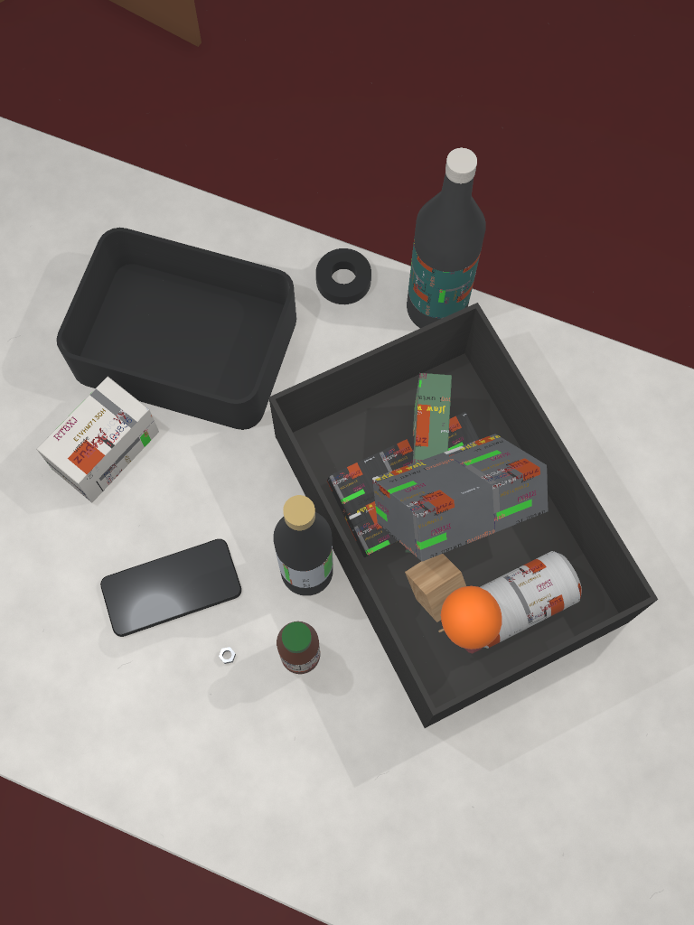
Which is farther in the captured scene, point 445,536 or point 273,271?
point 273,271

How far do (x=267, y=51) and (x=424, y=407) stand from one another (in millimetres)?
1597

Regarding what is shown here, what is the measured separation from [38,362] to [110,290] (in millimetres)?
128

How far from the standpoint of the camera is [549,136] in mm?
2404

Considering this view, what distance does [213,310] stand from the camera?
4.364ft

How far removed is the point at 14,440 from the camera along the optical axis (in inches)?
50.16

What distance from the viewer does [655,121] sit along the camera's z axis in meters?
2.42

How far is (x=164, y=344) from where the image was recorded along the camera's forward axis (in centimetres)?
131.4

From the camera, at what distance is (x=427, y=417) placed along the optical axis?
118.2cm

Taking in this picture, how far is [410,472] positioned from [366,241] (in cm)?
127.8

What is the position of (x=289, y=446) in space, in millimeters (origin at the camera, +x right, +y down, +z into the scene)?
(-64, -18, 1184)

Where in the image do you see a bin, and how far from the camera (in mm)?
(180, 327), 1322 mm

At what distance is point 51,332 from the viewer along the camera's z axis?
1322 millimetres

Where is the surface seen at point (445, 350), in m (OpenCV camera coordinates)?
(0.118, -0.133, 1.274)

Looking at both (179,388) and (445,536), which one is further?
(179,388)

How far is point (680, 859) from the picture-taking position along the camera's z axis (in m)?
1.12

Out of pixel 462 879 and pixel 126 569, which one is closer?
pixel 462 879

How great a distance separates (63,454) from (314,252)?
0.41m
